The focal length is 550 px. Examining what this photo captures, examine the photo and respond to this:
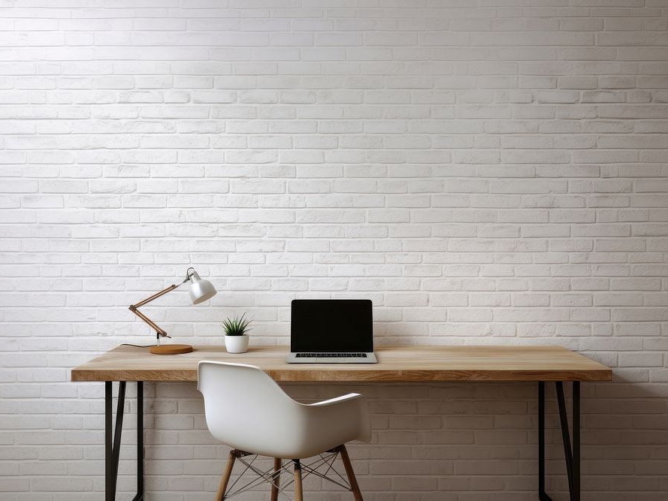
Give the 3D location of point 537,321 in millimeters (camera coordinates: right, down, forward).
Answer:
(971, 337, 2626)

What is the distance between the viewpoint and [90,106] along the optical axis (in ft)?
8.72

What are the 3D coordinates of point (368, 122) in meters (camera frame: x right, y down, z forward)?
(0.17, -0.62, 2.65)

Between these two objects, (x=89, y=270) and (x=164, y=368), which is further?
(x=89, y=270)

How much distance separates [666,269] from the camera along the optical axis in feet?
8.60

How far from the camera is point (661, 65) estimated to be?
2.63 meters

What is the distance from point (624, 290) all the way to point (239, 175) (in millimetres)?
1919

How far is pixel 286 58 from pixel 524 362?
5.73 ft

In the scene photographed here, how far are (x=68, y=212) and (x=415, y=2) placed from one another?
1.95 metres

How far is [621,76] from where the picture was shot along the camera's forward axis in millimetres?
2638

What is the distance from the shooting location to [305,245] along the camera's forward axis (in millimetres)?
2647

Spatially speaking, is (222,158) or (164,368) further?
(222,158)

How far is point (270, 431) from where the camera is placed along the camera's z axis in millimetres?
1816

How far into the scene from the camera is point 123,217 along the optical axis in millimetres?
2649

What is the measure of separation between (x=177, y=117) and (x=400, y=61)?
1.11 meters

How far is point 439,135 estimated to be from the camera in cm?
265

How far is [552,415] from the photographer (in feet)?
8.61

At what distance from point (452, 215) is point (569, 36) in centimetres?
103

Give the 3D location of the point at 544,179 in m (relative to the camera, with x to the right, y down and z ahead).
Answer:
(1.01, -0.34, 2.64)

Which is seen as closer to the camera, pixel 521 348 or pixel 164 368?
pixel 164 368

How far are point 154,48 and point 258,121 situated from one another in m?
0.61
